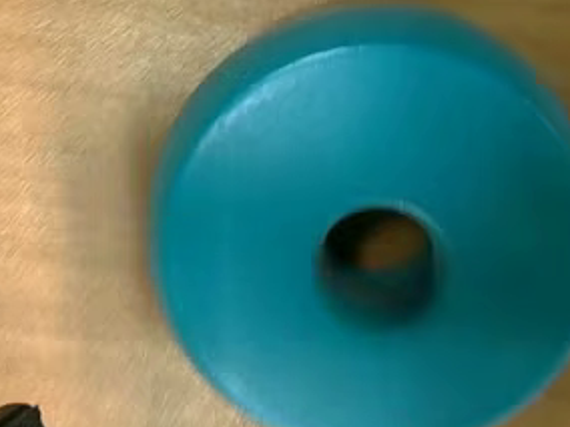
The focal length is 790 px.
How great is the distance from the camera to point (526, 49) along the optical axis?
10.9cm

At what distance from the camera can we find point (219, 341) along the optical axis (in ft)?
0.349

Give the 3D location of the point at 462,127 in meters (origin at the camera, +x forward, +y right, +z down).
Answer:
(0.094, 0.022, -0.011)

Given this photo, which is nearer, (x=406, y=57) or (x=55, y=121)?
(x=406, y=57)

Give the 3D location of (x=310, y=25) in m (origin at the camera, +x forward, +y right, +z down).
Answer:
(0.105, 0.003, -0.025)

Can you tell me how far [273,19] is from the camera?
11.2 cm

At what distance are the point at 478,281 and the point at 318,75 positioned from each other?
3.3cm

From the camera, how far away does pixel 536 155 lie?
0.308 ft

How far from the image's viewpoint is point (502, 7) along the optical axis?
0.353ft

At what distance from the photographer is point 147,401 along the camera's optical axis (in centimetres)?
13.4

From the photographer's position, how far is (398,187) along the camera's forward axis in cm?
9.7

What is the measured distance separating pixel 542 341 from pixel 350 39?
0.047 meters

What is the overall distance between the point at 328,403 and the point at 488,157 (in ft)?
0.131

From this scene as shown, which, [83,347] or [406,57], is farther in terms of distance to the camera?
[83,347]

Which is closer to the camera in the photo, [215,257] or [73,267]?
[215,257]

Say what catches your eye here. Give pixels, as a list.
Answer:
- light blue ring (468, 349)

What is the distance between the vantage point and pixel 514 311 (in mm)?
101
